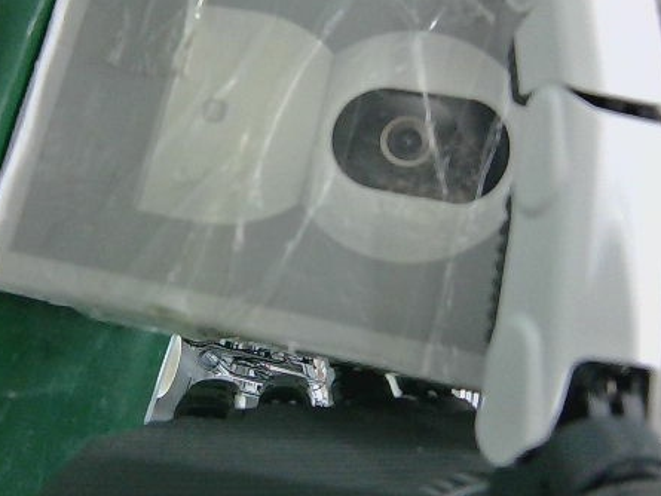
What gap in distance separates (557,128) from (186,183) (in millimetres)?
71

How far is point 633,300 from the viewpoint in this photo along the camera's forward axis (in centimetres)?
7.9

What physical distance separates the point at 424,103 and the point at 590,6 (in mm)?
41

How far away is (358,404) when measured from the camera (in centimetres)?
13.0

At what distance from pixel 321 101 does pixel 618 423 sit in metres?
0.077

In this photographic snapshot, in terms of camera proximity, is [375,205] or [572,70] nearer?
[572,70]

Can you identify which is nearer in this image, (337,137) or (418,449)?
(418,449)

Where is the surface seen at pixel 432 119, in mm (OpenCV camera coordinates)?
(18, -23, 125)

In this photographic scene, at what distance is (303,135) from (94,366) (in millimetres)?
127

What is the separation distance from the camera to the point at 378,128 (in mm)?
127

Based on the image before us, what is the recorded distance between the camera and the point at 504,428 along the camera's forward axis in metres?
0.084

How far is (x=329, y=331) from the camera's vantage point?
0.409 feet

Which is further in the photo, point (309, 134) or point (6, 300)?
point (6, 300)

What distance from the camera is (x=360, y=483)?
0.280 ft

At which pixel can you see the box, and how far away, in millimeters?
(259, 181), 129 millimeters

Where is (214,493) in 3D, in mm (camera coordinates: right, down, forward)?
(-14, 29, 83)

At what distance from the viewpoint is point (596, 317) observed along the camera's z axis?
78 mm

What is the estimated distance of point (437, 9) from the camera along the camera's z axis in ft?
0.415
